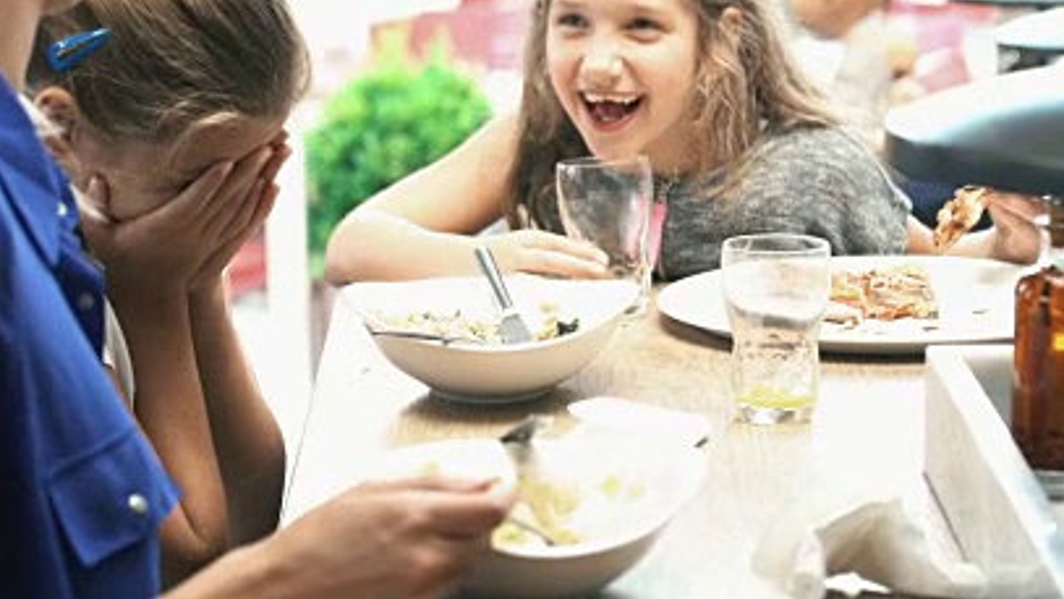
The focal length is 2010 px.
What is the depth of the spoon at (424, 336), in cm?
166.6
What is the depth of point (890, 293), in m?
1.916
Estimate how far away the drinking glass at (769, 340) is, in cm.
166.0
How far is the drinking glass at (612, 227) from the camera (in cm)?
200.8
